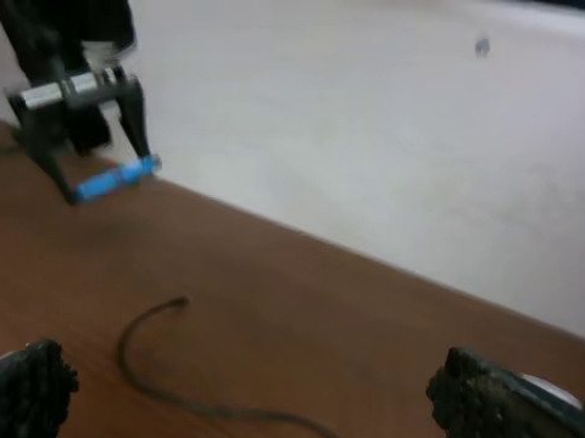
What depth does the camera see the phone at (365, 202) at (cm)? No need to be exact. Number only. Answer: No phone visible.
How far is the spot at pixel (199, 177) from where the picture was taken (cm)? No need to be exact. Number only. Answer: 72
